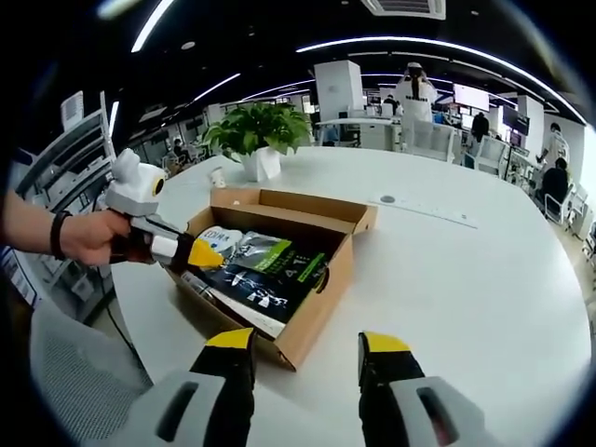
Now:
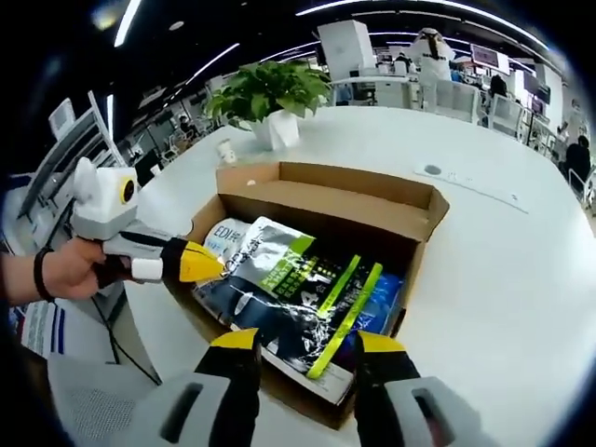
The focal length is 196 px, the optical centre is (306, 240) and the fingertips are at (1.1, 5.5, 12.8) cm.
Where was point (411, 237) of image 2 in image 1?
[341, 231]
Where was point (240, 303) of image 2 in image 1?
[233, 281]
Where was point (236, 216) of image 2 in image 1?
[222, 225]
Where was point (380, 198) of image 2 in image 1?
[335, 218]
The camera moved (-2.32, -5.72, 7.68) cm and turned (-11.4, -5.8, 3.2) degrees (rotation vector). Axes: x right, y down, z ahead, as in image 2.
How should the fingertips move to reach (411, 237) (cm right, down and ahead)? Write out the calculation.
Same point in image 1: (341, 231)
Lens distortion: too large to triangulate
Estimated depth: about 14.6 cm
Right of the camera: about 8.7 cm
Down from the camera: about -0.3 cm
Offset = (right, down, depth) - fingertips = (8.7, -0.3, 14.6) - (1.1, 5.5, 12.8) = (7.6, -5.8, 1.8) cm
Between the fingers? no
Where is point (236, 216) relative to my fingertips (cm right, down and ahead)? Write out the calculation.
Same point in image 1: (222, 225)
Lens distortion: small
With the camera's turn undone = (222, 225) rotated by (11.4, 5.8, -3.2) degrees = (241, 190)
Parallax in y = 190 - 216 = -26 px
Pixels from centre = 190 - 240 = -50 px
Depth = (focal length * move down - pixels from centre * move ahead) / parallax = (196 * (-5.72) - (-50) * 7.68) / (-26) = (-1121.12 - (-384)) / (-26) = -737.12 / (-26) = 28.4 cm
Right of the camera: about -10.7 cm
Down from the camera: about -3.7 cm
Offset = (right, down, depth) - fingertips = (-10.7, -3.7, 28.4) - (1.1, 5.5, 12.8) = (-11.8, -9.2, 15.6) cm
Between the fingers? no
